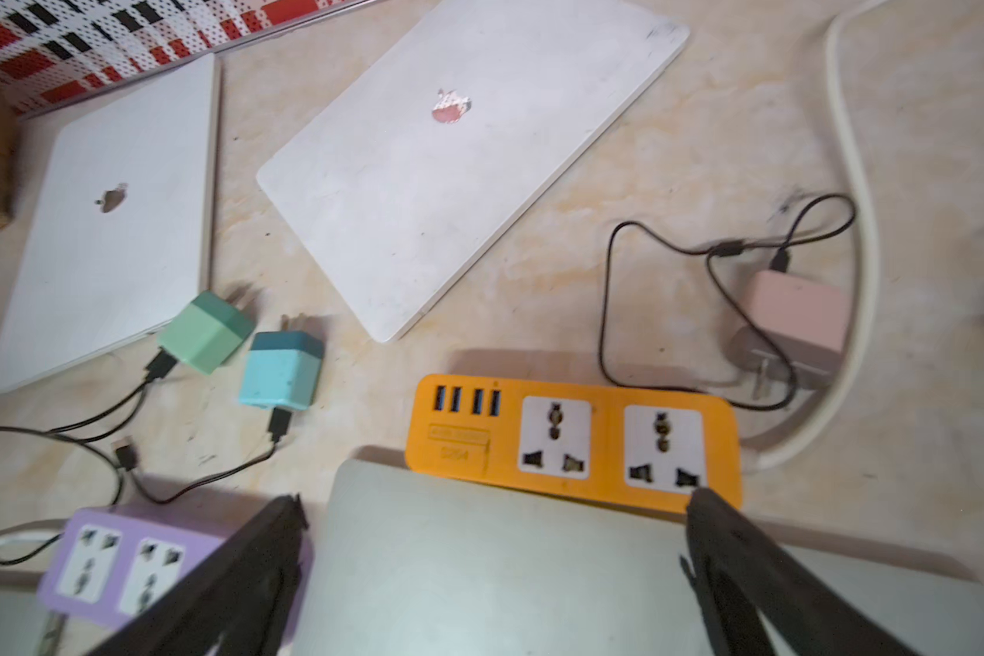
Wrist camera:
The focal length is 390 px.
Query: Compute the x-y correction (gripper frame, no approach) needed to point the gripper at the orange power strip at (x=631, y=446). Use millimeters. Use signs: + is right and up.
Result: 66, -50
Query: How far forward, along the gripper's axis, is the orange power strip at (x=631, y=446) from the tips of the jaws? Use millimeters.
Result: 74
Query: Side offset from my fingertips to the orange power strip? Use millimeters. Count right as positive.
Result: 66
